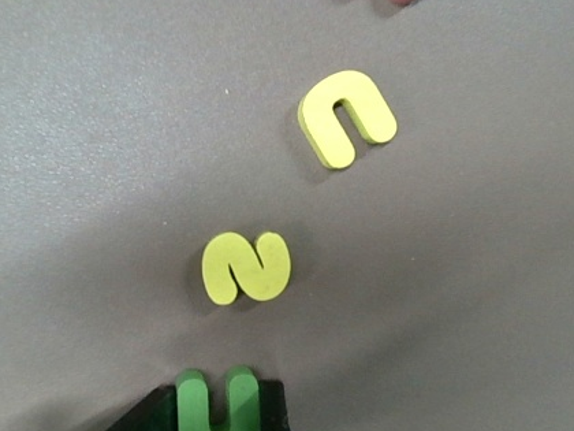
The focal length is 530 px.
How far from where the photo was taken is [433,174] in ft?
0.539

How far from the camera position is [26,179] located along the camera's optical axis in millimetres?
140

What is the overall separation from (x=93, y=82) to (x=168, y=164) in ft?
0.101

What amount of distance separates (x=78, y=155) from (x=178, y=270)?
0.043 metres

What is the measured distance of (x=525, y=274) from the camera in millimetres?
171

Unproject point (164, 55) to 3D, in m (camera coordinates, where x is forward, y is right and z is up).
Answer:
(0.147, -0.035, 0.045)

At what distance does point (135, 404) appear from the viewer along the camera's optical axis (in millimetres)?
148

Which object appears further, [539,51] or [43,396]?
[539,51]

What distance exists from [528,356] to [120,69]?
0.151 meters

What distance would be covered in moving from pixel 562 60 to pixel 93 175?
14.7 centimetres

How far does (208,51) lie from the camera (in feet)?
0.489

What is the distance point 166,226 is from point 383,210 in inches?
2.54

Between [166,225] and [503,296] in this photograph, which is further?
[503,296]

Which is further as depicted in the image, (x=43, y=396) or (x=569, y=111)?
(x=569, y=111)

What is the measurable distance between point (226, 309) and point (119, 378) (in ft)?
0.117

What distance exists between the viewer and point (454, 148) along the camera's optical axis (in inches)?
6.50

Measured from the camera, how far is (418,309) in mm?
165

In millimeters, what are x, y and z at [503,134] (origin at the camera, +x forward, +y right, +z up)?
(168, 66, 25)

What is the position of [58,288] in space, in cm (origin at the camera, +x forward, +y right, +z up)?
(14.3, -6.4, -2.0)

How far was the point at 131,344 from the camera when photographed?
5.81 inches

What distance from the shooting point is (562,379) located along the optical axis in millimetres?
175
